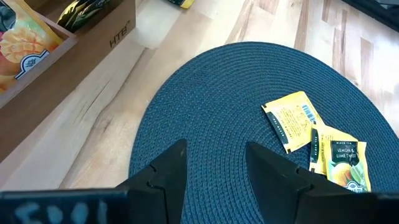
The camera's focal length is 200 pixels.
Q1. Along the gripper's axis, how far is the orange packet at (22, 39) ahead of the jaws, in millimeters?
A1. 64 mm from the fingertips.

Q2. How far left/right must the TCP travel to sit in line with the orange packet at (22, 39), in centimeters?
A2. 14.5 cm left, roughly.

